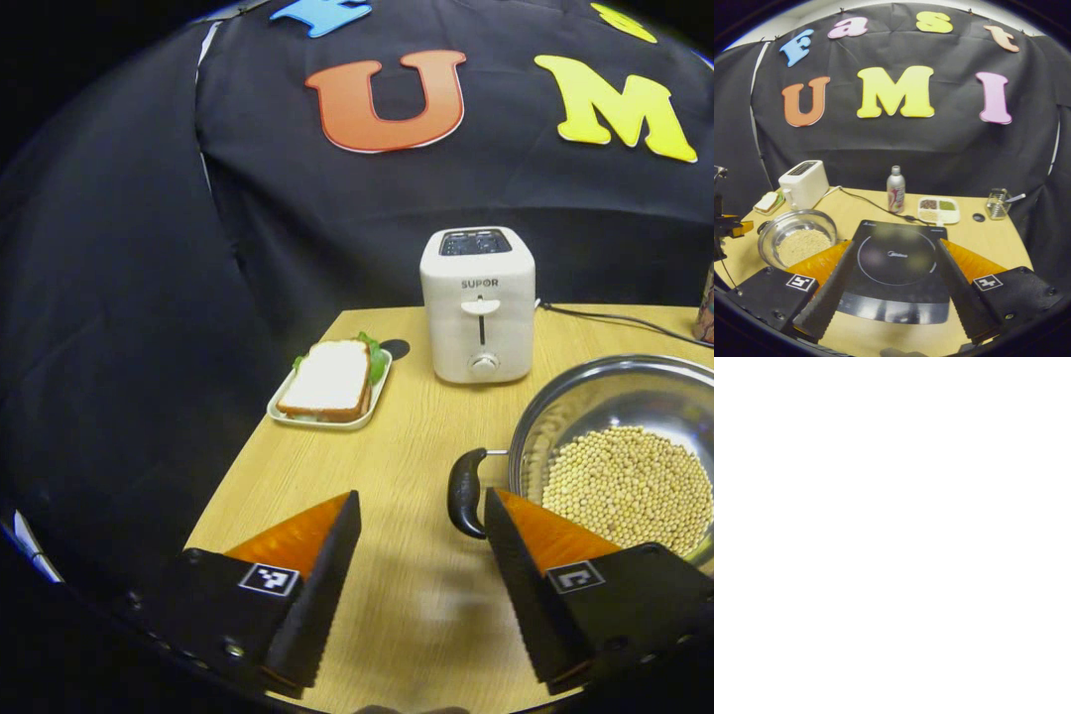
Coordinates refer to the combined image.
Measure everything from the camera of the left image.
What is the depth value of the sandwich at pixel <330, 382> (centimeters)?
35.2 centimeters
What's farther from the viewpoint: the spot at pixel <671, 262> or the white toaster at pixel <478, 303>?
the spot at pixel <671, 262>
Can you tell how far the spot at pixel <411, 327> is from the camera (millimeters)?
485 millimeters
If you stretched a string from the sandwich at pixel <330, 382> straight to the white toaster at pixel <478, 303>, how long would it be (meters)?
0.185 meters
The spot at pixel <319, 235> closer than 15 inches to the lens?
nope
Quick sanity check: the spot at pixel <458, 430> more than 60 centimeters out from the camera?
nope
